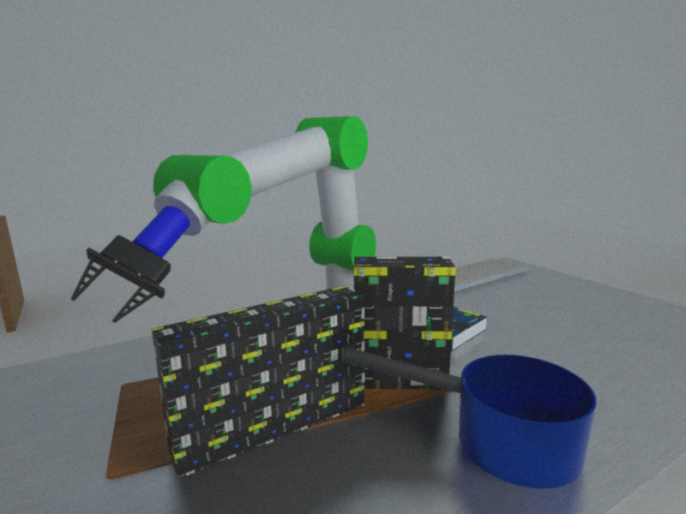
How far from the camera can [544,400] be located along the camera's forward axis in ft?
2.20

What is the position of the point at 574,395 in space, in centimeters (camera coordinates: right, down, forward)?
(32.8, 19.6, 62.2)

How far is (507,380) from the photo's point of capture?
688 millimetres

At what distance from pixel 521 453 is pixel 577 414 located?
13.8 cm

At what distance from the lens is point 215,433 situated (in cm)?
58.0

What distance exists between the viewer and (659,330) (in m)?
0.97

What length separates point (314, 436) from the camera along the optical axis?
0.65 meters

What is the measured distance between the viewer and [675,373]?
79.7 centimetres

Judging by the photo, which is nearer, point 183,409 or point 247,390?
point 183,409

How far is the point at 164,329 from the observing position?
0.55m

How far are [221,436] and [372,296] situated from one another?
0.30m

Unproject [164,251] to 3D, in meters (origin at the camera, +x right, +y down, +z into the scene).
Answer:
(-0.249, -0.008, 0.613)

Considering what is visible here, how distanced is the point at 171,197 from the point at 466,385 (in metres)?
0.51

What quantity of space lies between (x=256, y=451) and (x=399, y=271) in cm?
33.6

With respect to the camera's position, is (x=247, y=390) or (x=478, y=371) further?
(x=478, y=371)

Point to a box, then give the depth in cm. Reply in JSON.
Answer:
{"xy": [257, 374], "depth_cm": 59.4}

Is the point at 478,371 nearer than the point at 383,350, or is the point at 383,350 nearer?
the point at 478,371

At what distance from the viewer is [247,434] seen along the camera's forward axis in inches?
23.89

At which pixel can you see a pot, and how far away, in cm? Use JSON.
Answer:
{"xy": [517, 397], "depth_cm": 69.1}
